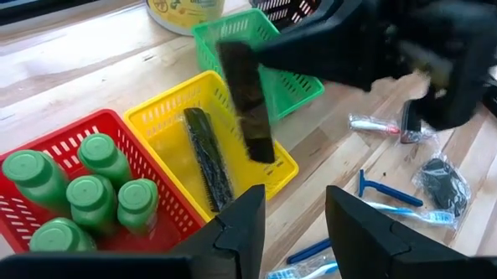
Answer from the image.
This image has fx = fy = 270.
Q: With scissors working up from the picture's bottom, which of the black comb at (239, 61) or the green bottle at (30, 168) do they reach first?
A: The green bottle.
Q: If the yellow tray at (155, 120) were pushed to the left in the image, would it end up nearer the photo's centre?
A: No.
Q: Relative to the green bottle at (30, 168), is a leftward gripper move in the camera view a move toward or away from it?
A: Toward.
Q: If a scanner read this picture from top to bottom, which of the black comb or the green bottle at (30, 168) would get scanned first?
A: The black comb.
